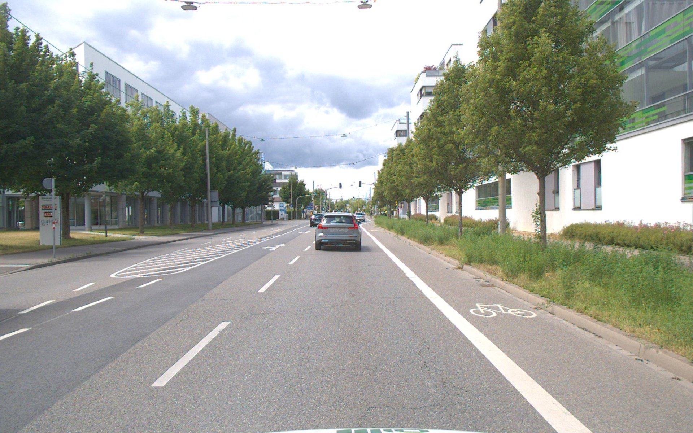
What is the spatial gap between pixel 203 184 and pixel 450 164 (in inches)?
1575

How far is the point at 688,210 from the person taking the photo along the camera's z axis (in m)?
20.7

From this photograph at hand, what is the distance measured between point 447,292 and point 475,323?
10.0 feet

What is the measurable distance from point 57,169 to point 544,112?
25.6 metres

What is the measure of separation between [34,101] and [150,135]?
18.6 metres

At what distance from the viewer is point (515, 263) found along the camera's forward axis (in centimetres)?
1255

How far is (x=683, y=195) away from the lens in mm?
21020

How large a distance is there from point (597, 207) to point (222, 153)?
1676 inches

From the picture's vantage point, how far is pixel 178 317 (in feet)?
27.8

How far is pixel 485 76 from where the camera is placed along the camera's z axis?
1437cm

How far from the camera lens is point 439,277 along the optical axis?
1347cm

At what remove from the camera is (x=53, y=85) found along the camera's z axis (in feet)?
100

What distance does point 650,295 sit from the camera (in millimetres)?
8653

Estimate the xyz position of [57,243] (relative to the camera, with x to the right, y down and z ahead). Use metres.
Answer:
(-14.71, 1.44, 29.09)

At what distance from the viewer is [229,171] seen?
6520cm

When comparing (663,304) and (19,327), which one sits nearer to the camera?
(663,304)

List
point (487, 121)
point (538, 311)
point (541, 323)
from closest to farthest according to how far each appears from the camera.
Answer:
point (541, 323) → point (538, 311) → point (487, 121)

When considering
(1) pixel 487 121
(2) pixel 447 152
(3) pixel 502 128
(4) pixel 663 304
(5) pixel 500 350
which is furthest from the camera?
(2) pixel 447 152

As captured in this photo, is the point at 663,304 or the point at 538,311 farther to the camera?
the point at 538,311

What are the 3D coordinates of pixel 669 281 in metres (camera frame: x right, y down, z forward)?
(4.50, 0.93, 8.28)

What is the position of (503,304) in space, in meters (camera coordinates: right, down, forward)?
(2.52, 1.44, 9.67)

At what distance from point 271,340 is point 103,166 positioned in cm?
2907

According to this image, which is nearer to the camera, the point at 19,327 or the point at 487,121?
the point at 19,327
